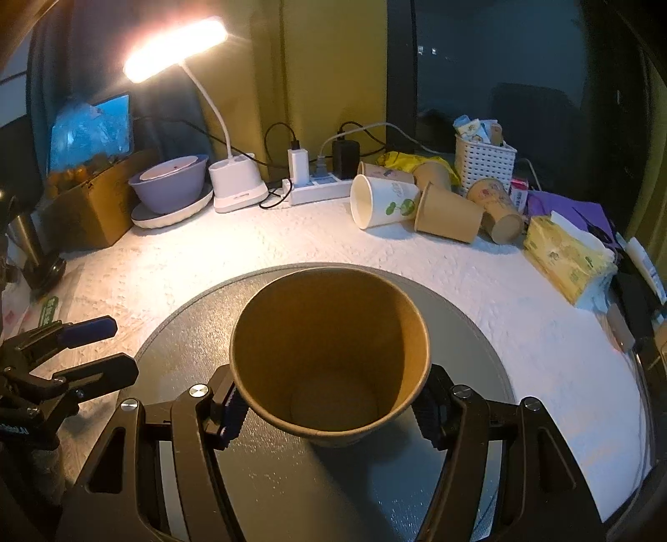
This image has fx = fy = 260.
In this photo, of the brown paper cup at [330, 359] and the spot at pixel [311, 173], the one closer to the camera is the brown paper cup at [330, 359].
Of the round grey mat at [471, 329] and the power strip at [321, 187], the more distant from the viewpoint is the power strip.
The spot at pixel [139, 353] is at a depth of 184 mm.
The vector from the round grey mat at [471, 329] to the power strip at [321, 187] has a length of 315 mm.
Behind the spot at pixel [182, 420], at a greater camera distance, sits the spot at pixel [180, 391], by 101 mm.
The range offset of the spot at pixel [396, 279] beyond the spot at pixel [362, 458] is 128 mm.
